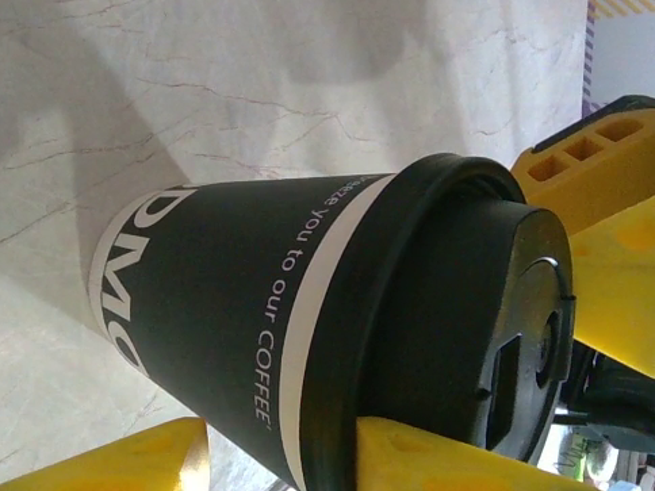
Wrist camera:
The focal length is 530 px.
### If a pointer landed on the round black plastic lid at pixel (485, 326) when it was meant for the small lidded paper takeout cup at pixel (226, 310), which direction would correct it, left or right?
left

### In the camera image, the small lidded paper takeout cup at pixel (226, 310) is absent from which side of the round black plastic lid at pixel (485, 326): right or left?
right

